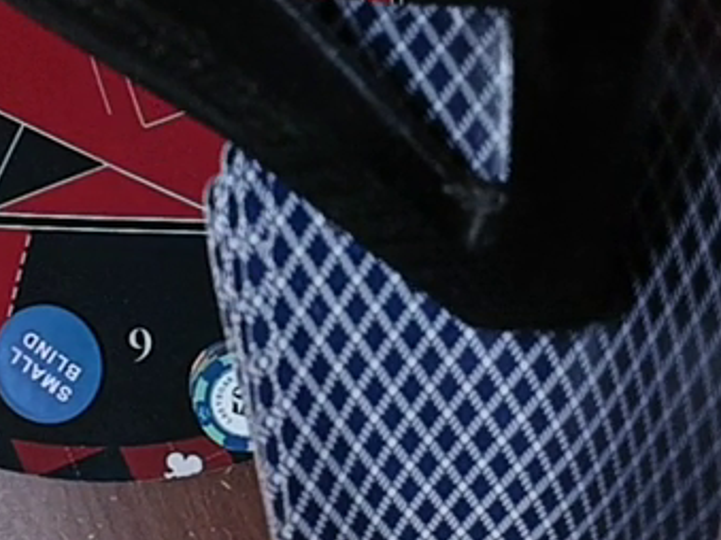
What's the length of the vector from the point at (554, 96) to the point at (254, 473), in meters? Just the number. 0.282
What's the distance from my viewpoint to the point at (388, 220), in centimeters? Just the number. 6.0
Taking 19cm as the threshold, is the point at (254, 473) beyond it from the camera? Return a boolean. true
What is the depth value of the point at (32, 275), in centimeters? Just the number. 28.7
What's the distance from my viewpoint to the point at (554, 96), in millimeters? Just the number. 45
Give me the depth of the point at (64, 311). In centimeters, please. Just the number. 28.6
